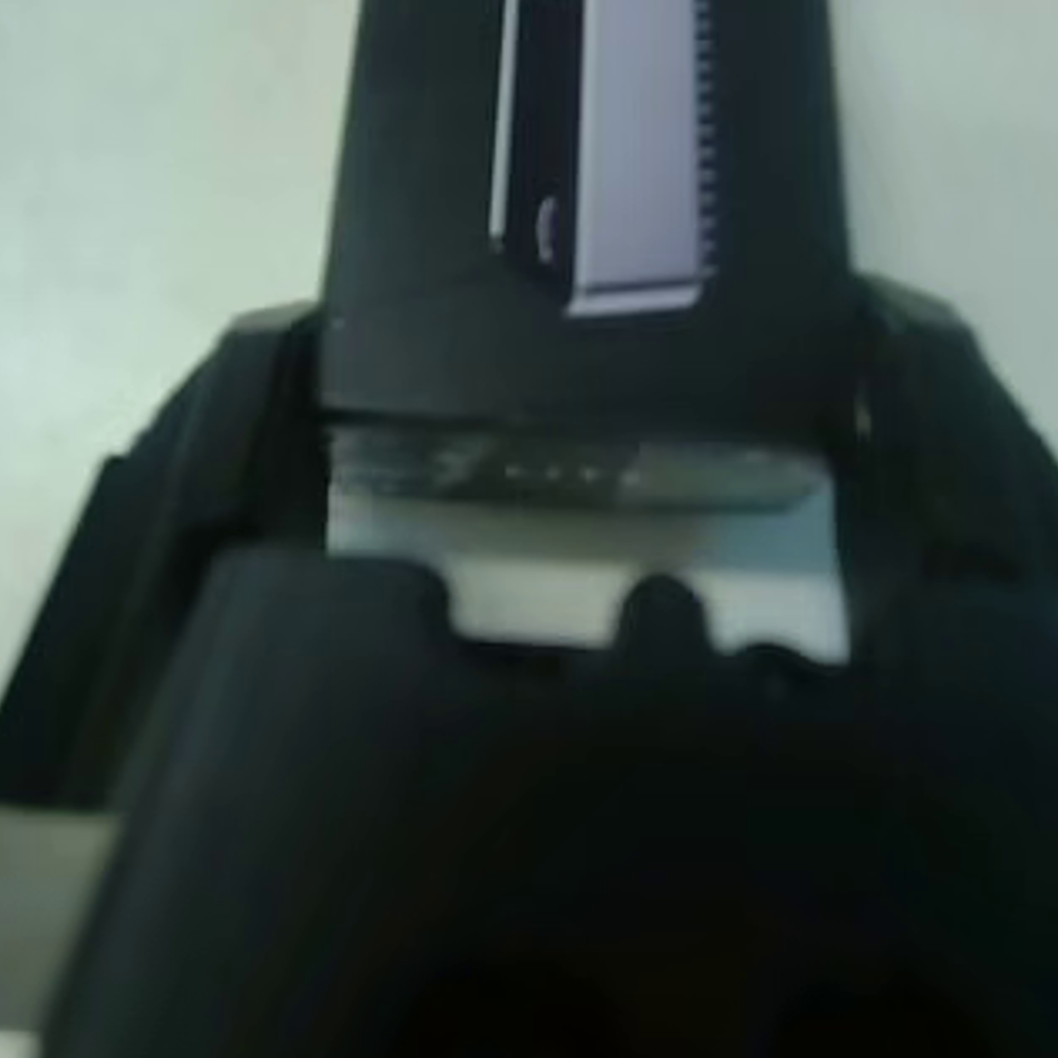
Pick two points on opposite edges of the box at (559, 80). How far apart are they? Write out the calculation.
True size ≈ 5.5 cm
Opposite edges: (357, 70), (831, 95)
Apparent size = √((831 - 357)² + (95 - 70)²) = 475 px
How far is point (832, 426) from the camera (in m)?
0.10
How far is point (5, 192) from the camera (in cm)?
12.8
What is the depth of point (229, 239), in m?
0.13
